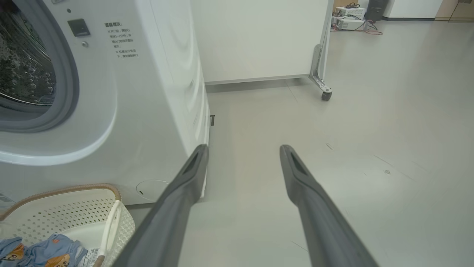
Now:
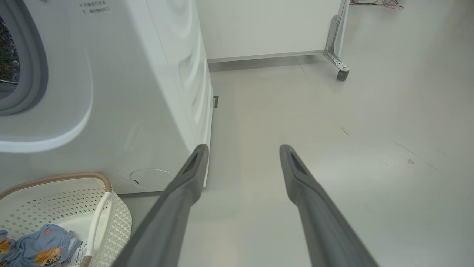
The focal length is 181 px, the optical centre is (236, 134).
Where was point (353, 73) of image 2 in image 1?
[337, 94]
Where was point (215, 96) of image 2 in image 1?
[212, 115]
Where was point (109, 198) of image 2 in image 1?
[118, 207]
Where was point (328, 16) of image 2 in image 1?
[312, 45]
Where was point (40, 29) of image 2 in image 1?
[79, 65]
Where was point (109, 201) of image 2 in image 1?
[118, 209]
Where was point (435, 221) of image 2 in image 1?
[410, 225]
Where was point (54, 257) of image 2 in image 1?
[63, 263]
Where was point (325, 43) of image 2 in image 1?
[310, 68]
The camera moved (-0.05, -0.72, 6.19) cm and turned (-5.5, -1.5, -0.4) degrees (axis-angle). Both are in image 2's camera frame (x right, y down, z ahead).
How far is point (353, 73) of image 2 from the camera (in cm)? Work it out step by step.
Match in image 1: (337, 94)
Lens distortion: small
With the camera's turn undone = (337, 94) rotated by (5.5, 1.5, 0.4) degrees = (346, 75)
Parallax in x = 346 - 353 = -7 px, too small to triangulate
Depth by eye ≈ 85.6 cm
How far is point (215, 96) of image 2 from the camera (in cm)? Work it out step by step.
Match in image 1: (212, 115)
Lens distortion: small
With the camera's turn undone = (212, 115) rotated by (5.5, 1.5, 0.4) degrees = (217, 97)
Parallax in x = 217 - 215 = 2 px, too small to triangulate
Depth by eye ≈ 77.5 cm
